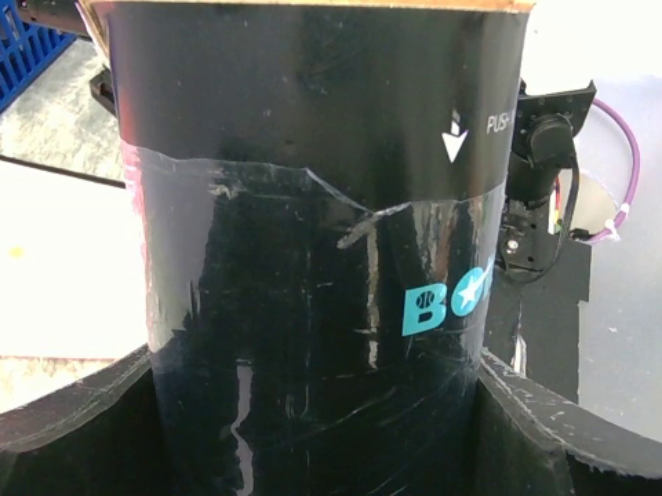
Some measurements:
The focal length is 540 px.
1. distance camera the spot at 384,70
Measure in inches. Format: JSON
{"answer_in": 2.5}
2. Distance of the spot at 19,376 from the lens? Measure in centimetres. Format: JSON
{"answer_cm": 41.3}
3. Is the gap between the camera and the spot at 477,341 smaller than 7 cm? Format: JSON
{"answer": false}
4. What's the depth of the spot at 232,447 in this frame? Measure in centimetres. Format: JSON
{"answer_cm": 8.7}
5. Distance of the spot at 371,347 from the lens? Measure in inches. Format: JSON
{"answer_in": 3.1}
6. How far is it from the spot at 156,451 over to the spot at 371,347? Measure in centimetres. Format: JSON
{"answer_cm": 6.4}
